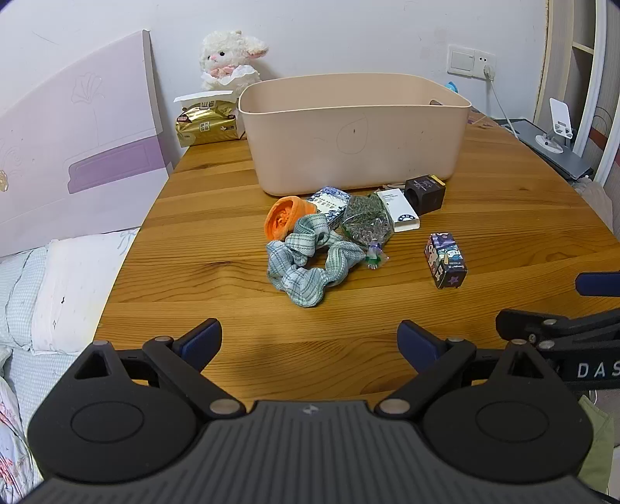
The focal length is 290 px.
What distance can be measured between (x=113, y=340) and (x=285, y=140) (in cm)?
27.5

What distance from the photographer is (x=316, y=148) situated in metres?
0.30

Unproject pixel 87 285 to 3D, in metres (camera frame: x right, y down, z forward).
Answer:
(-0.633, 0.094, 0.635)

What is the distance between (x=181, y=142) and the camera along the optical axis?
0.53 meters

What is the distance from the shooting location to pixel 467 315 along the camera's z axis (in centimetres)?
22.8

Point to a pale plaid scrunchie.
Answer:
[310,264]

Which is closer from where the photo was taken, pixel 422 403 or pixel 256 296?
pixel 422 403

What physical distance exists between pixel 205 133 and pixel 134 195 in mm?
360

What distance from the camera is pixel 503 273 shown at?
0.26 metres

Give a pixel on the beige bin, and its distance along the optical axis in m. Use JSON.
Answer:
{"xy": [353, 132], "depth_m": 0.292}

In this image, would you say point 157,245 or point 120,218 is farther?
point 120,218

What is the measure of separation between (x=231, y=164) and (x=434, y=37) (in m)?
0.65

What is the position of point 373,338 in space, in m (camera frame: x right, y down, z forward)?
(0.050, 0.069, 0.223)

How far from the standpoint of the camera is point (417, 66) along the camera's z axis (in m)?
0.63

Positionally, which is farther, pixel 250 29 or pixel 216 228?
pixel 250 29

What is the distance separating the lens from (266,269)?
284 millimetres

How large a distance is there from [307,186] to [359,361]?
21.7cm

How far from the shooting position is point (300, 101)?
440 mm

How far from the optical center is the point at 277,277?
0.25 metres
